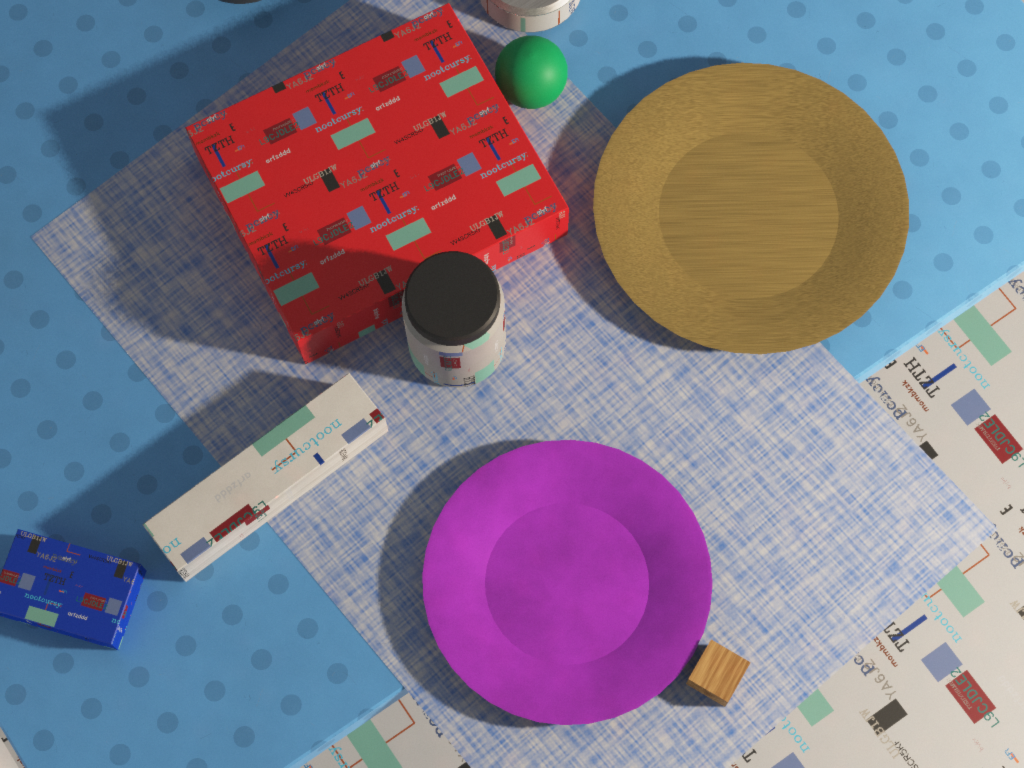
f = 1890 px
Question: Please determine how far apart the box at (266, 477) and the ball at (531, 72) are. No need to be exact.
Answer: 0.4 m

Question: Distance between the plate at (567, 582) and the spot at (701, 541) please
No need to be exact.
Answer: 0.1 m

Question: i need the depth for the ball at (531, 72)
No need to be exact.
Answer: 1.4 m

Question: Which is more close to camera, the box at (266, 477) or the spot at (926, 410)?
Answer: the box at (266, 477)

